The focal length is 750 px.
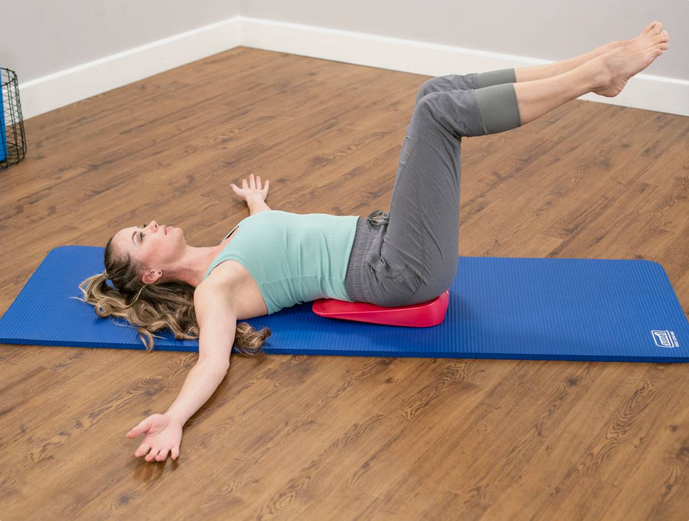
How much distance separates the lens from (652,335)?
229cm

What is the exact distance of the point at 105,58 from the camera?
14.5ft

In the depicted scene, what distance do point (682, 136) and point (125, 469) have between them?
3.19m

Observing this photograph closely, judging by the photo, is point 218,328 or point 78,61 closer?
point 218,328

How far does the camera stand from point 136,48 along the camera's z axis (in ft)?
15.1

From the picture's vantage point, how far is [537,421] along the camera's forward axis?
2.00 metres

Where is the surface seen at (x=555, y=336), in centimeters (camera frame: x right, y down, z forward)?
(65, 23, 230)

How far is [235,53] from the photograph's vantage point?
5.15 m

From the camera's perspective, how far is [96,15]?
428 centimetres

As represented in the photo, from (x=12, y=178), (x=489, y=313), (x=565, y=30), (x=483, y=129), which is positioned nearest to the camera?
(x=483, y=129)

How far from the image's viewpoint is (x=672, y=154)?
3.59m

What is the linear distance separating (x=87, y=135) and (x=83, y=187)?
2.08 feet

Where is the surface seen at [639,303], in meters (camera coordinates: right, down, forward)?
(0.96, 0.14, 2.44)

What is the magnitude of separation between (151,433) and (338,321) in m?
0.73

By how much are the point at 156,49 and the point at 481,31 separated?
2.01 meters

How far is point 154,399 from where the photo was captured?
6.97ft

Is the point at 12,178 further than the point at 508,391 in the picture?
Yes

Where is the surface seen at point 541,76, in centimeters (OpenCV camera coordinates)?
(59, -55, 226)

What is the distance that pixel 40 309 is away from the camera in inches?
97.3

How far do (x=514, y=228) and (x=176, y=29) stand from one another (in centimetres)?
294

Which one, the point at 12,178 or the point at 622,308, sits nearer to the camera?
the point at 622,308

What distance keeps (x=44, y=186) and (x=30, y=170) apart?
22 centimetres

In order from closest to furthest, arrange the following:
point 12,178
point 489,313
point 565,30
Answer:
point 489,313
point 12,178
point 565,30
